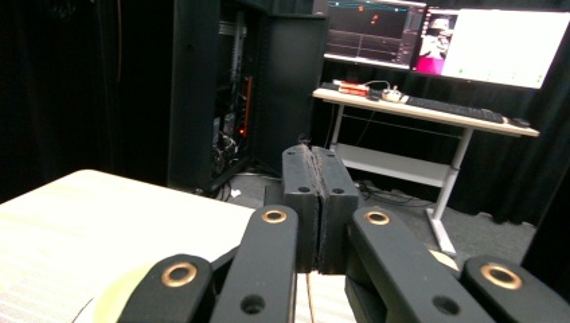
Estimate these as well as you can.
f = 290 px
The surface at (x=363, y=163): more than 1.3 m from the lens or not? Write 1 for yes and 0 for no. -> 1
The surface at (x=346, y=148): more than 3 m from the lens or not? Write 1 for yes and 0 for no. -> 0
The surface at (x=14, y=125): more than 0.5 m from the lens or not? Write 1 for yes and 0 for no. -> 1
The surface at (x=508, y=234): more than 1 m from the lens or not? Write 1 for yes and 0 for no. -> 1
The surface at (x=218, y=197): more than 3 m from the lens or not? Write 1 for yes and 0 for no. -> 0
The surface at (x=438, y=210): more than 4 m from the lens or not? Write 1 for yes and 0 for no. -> 0
